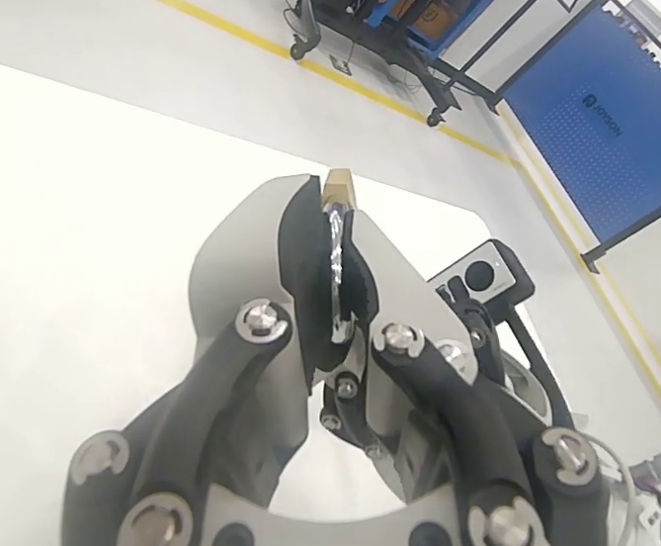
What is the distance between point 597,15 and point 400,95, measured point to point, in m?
approximately 1.73 meters
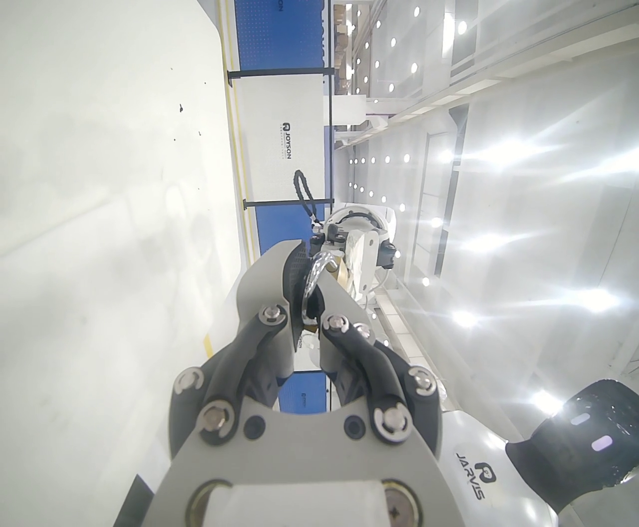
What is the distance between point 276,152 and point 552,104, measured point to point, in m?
approximately 3.14 meters
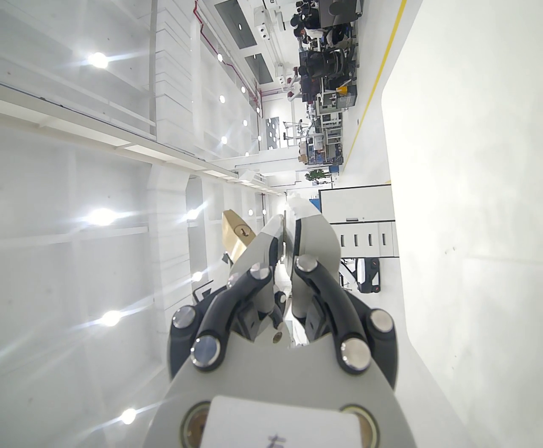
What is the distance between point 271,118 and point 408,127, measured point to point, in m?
approximately 7.28 meters
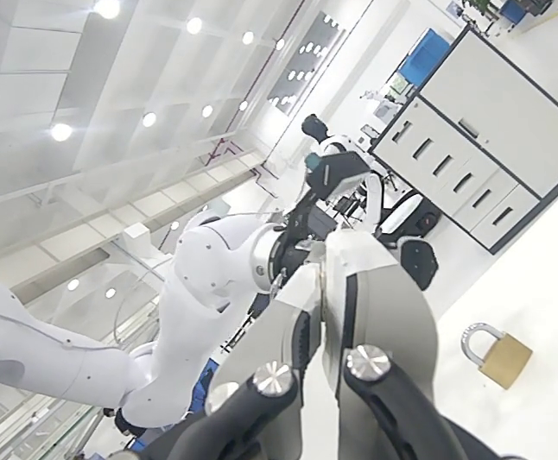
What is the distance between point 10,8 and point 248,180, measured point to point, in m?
approximately 3.69 meters
